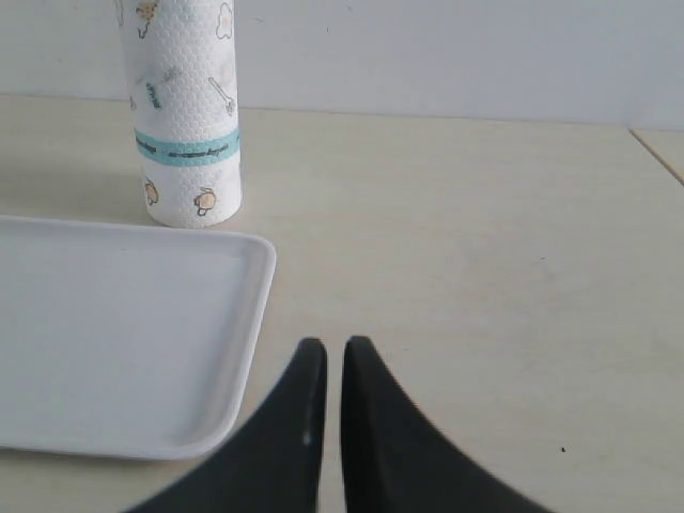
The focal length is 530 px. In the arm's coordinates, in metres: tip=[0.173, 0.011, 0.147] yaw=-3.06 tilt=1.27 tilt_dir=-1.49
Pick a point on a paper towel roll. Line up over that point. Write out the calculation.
Paper towel roll: at (184, 117)
Where the gripper would land: below the picture
Gap right in the picture ≈ -0.112 m
Gap up in the picture ≈ 0.289 m
Picture right, in the arm's axes = (cos(yaw), sin(yaw)) = (cos(-3.06), sin(-3.06)) = (-0.997, -0.082)
Picture up, in the arm's axes = (-sin(yaw), cos(yaw)) = (0.082, -0.997)
Move = gap right × picture right + gap up × picture up = -0.112 × (-0.997, -0.082) + 0.289 × (0.082, -0.997) = (0.135, -0.279) m
Target = tip + move = (0.173, 0.011) + (0.135, -0.279) = (0.308, -0.268) m
Distance to move = √(0.135² + (-0.279)²) = 0.310 m
Lined up to begin with (within 0.02 m)? 0.310 ≥ 0.02, so no
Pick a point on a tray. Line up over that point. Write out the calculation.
Tray: at (108, 332)
Where the gripper would land: below the picture
Gap right in the picture ≈ -0.146 m
Gap up in the picture ≈ 0.160 m
Picture right, in the arm's axes = (cos(yaw), sin(yaw)) = (cos(-3.06), sin(-3.06)) = (-0.997, -0.082)
Picture up, in the arm's axes = (-sin(yaw), cos(yaw)) = (0.082, -0.997)
Move = gap right × picture right + gap up × picture up = -0.146 × (-0.997, -0.082) + 0.160 × (0.082, -0.997) = (0.159, -0.148) m
Target = tip + move = (0.173, 0.011) + (0.159, -0.148) = (0.332, -0.137) m
Distance to move = √(0.159² + (-0.148)²) = 0.217 m
Lined up to begin with (within 0.02 m)? 0.217 ≥ 0.02, so no
